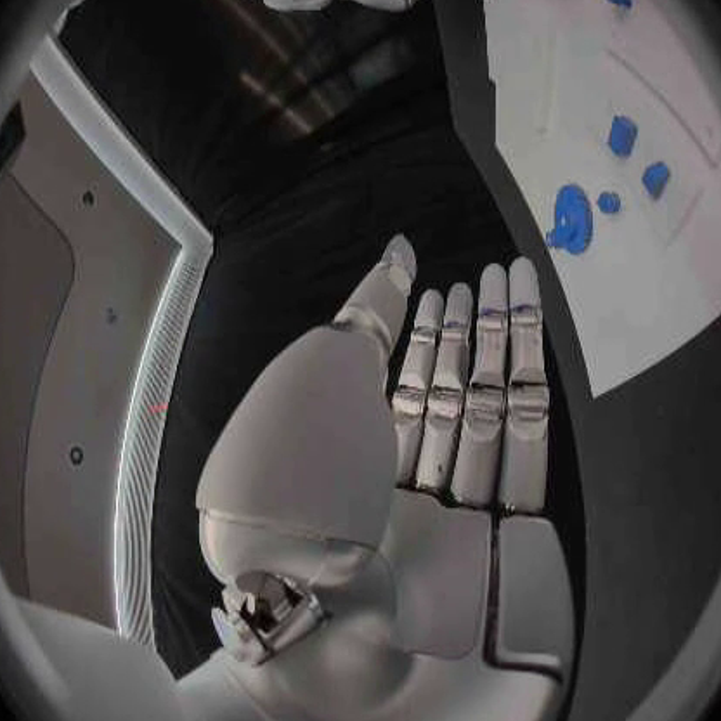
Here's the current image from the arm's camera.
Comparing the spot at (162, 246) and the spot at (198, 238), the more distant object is the spot at (198, 238).
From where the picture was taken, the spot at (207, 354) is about 117 centimeters away.
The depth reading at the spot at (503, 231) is 61 centimeters.
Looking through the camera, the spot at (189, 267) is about 138 centimeters away.
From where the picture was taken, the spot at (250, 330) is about 102 centimeters away.
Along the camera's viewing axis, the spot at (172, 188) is 120 centimeters out.
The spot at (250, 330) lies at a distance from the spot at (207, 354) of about 39 centimeters.
